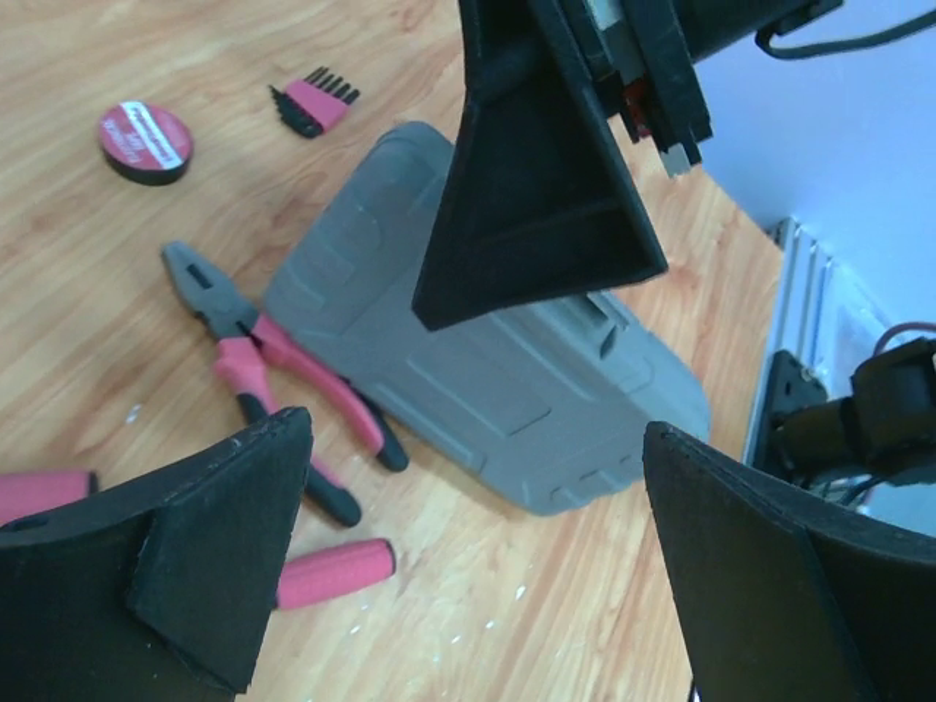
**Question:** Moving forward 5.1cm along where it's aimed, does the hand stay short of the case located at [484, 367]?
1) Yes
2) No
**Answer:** 1) Yes

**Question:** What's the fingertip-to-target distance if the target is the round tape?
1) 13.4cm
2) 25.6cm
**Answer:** 2) 25.6cm

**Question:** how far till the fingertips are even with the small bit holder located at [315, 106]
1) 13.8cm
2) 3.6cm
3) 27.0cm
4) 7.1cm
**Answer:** 3) 27.0cm

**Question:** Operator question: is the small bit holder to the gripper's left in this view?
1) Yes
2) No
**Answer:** 1) Yes

